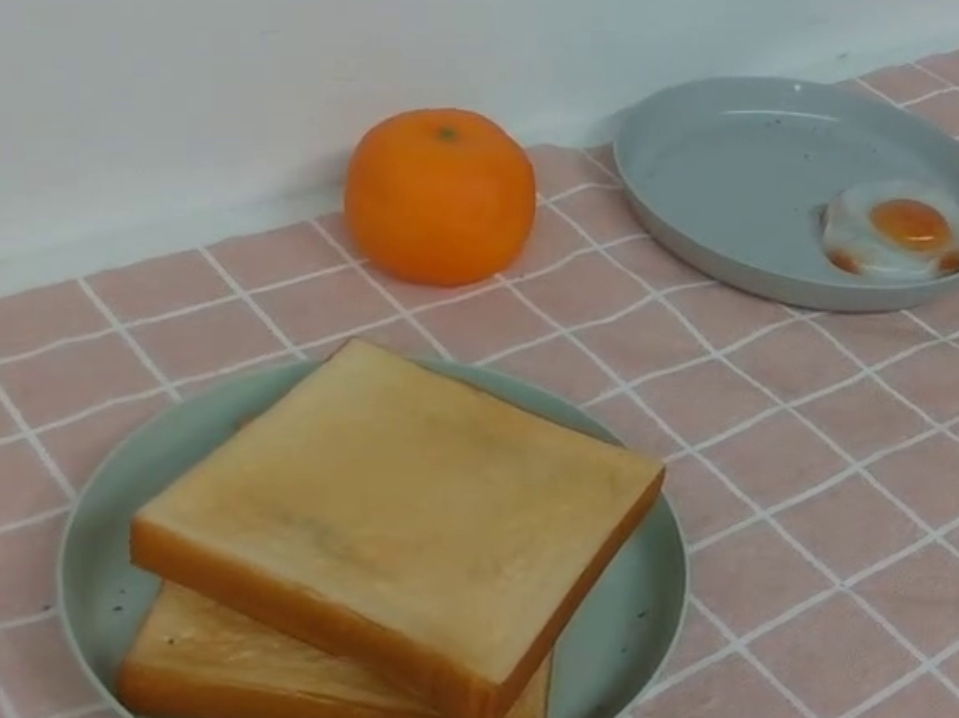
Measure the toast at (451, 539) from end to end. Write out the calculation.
Actual span ≈ 12.0 cm
Edge pixels: (237, 434), (578, 602)
Span in pixels = √((578 − 237)² + (602 − 434)²) = 380 px
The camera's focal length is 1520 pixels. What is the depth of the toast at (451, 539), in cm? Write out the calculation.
Depth = focal length × actual span ÷ span in pixels = 1520 × 12.0 ÷ 380 = 48.0 cm
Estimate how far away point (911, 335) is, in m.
0.670
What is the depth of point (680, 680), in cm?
48.7
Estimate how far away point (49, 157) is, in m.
0.567
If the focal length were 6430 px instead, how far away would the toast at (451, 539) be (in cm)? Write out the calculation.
Depth = focal length × actual span ÷ span in pixels = 6430 × 12.0 ÷ 380 = 203.1 cm
